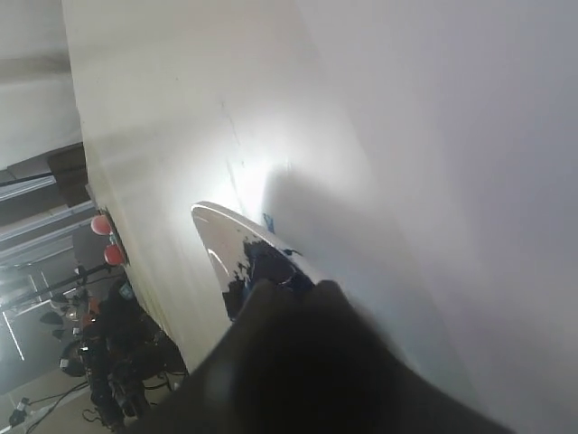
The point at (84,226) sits 2977 millimeters from the camera.
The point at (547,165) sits 95 millimeters from the camera.
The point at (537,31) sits 86 millimeters from the camera.
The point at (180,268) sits 620 millimeters from the camera.
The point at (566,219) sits 95 millimeters from the camera.
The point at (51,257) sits 3394 millimeters from the camera.
